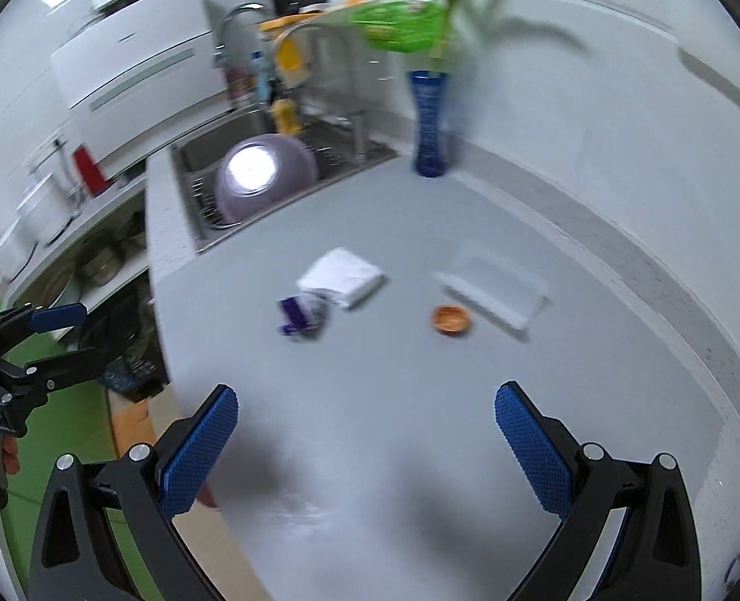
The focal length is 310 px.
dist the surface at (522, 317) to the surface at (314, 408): 24cm
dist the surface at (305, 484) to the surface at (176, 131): 116cm
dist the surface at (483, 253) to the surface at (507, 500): 28cm
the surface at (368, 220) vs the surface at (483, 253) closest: the surface at (483, 253)
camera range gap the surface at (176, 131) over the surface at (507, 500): 62cm
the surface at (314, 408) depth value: 27cm
